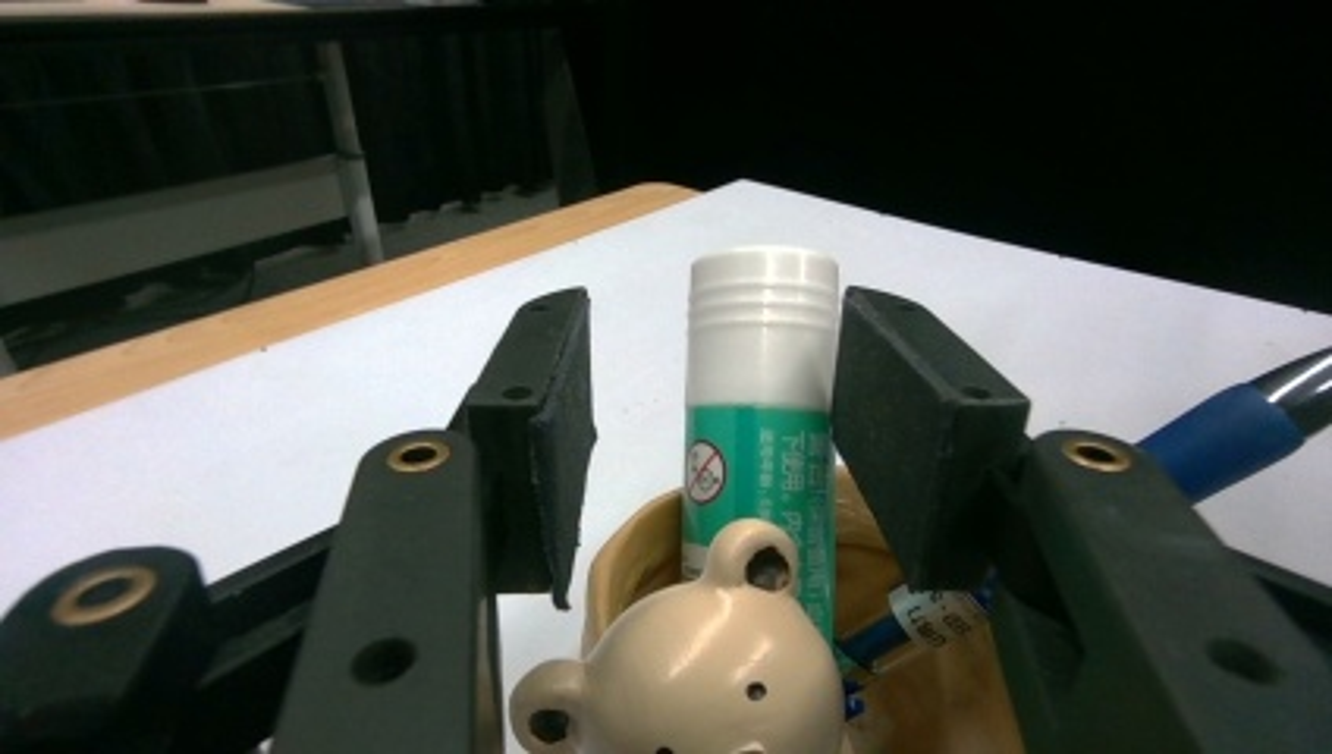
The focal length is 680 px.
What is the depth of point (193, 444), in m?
0.26
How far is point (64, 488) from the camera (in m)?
0.24
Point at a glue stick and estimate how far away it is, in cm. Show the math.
Position in the image: (761, 287)
Opposite edges: (686, 441), (831, 443)
Size in the image = √((831 - 686)² + (443 - 441)²) = 145 px
Physical size ≈ 2.3 cm
Distance = focal length · physical size / size in the image = 680 · 2.3 / 145 = 10.8 cm
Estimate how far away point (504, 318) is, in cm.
35.1
